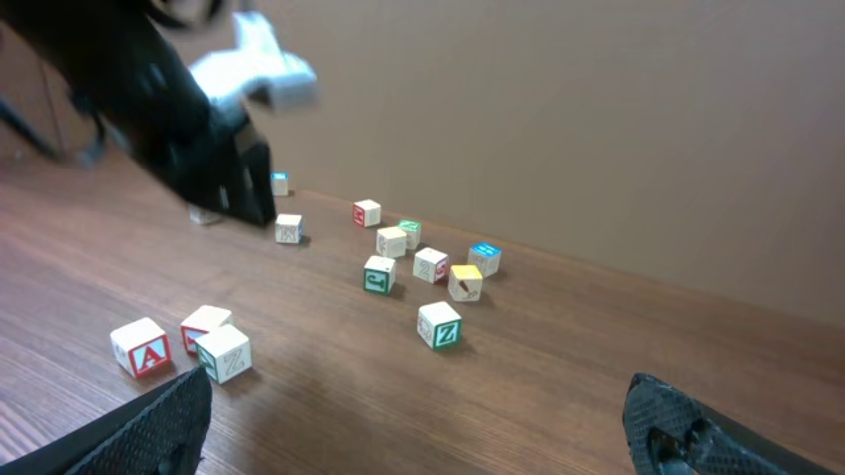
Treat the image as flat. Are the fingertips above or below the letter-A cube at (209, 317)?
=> below
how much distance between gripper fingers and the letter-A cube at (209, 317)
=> 321 mm
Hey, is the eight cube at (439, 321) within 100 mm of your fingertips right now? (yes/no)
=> no
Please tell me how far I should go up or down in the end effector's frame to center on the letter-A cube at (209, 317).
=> 141 mm down
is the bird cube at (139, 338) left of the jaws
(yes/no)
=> yes
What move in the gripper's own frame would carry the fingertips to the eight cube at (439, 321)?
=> 17 mm right / 162 mm down / 252 mm forward
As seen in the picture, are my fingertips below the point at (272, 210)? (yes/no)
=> yes
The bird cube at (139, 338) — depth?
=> 329 mm
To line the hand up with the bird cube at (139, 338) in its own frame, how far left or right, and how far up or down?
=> 218 mm left / 138 mm down
